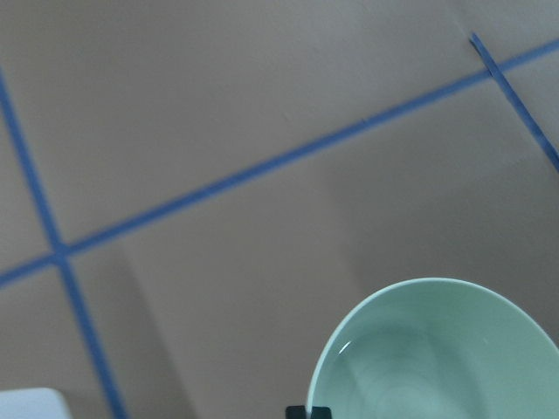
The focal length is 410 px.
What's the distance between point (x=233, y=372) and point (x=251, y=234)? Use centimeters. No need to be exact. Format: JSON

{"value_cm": 10}

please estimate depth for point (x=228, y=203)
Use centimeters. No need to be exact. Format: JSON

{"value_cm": 32}

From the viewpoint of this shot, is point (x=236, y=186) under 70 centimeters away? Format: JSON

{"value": true}

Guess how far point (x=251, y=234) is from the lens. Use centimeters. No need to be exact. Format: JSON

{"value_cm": 32}

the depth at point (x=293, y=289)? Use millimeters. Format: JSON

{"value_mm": 307}

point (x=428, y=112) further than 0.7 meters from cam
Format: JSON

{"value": false}

